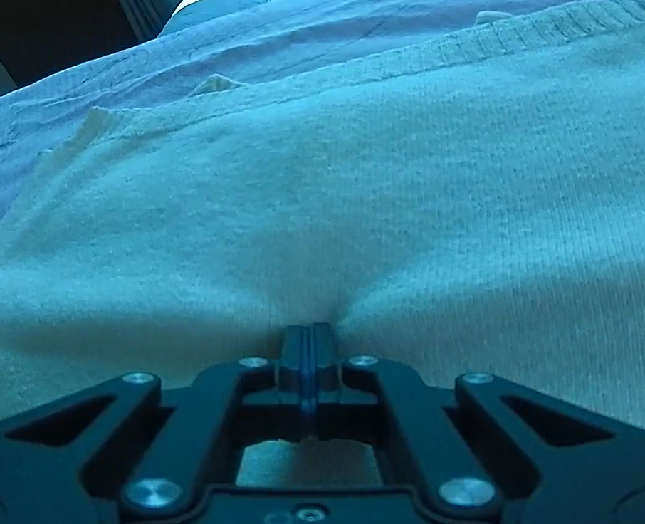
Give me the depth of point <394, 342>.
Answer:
about 136 mm
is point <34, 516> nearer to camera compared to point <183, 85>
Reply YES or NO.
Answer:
YES
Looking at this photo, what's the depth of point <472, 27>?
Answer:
about 239 mm
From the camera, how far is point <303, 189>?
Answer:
about 189 mm
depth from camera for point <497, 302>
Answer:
about 140 mm
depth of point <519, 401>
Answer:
about 83 mm
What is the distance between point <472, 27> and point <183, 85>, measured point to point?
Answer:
about 188 mm
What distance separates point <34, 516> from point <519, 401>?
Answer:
about 74 mm
